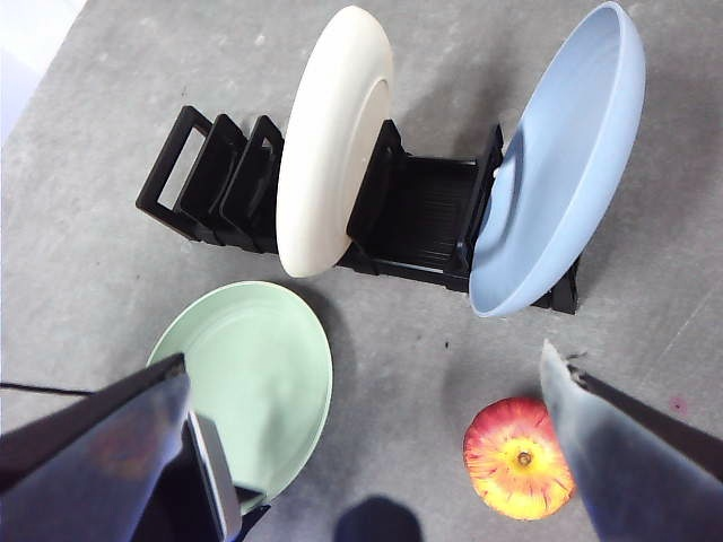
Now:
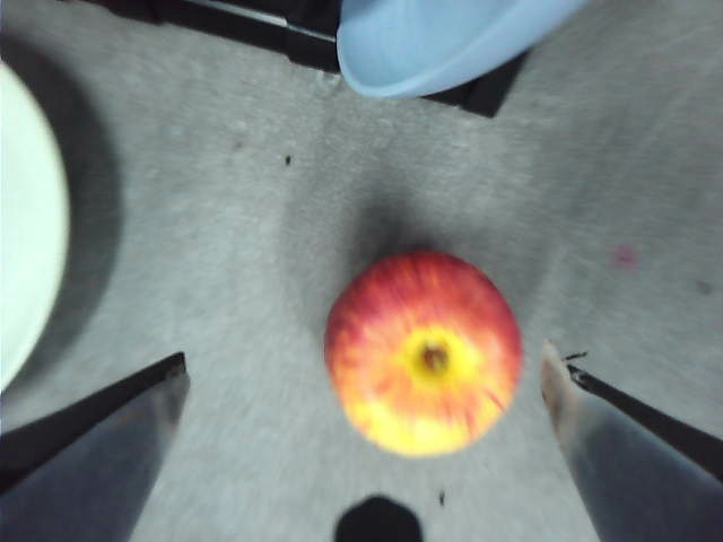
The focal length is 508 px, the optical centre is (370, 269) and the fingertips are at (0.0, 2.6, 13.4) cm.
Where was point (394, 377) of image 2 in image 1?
[498, 465]
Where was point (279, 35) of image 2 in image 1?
[440, 277]
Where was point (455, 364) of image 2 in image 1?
[535, 461]
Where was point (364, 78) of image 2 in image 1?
[479, 305]
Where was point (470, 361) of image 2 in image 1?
[543, 459]
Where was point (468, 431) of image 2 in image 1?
[544, 502]
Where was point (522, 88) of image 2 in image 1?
[592, 295]
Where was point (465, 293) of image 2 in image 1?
[538, 418]
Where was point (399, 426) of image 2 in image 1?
[502, 496]
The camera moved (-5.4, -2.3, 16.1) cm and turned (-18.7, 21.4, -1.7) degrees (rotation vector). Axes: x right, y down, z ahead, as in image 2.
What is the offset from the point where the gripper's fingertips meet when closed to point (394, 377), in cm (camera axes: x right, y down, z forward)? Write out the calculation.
In image 1: (498, 465)
Lens distortion: small
Without the rotation = (498, 465) rotated by (18.7, -21.4, 1.7) degrees = (299, 287)
Parallax in x = 299 − 394 = -95 px
Pixels from centre = 299 − 370 = -71 px
Depth = (focal length × move right − pixels from centre × move ahead) ÷ parallax = (508 × (-5.4) − (-71) × 16.1) ÷ (-95) = (-2743.2 − (-1143.1)) ÷ (-95) = -1600.1 ÷ (-95) = 16.8 cm
Right of the camera = (x − centre x) × depth ÷ focal length = (394 − 370) × 16.8 ÷ 508 = 0.8 cm
Down from the camera = (y − centre y) × depth ÷ focal length = (377 − 269) × 16.8 ÷ 508 = 3.6 cm
From the fingertips = (right, down, depth) − fingertips = (0.8, 3.6, 16.8) − (0.0, 2.6, 13.4) = (0.8, 1.0, 3.4) cm
Between the fingers? no
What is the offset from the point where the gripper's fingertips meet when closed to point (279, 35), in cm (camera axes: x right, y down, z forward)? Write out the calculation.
In image 1: (440, 277)
Lens distortion: small
Without the rotation = (440, 277) rotated by (18.7, -21.4, 1.7) degrees = (247, 102)
Parallax in y = 102 − 35 = 67 px
Pixels from centre = 102 − 269 = -167 px
Depth = (focal length × move down − pixels from centre × move ahead) ÷ parallax = (508 × (-2.3) − (-167) × 16.1) ÷ 67 = (-1168.4 − (-2688.7)) ÷ 67 = 1520.3 ÷ 67 = 22.7 cm
Right of the camera = (x − centre x) × depth ÷ focal length = (279 − 370) × 22.7 ÷ 508 = -4.1 cm
Down from the camera = (y − centre y) × depth ÷ focal length = (35 − 269) × 22.7 ÷ 508 = -10.5 cm
From the fingertips = (right, down, depth) − fingertips = (-4.1, -10.5, 22.7) − (0.0, 2.6, 13.4) = (-4.1, -13.1, 9.3) cm
Between the fingers? no
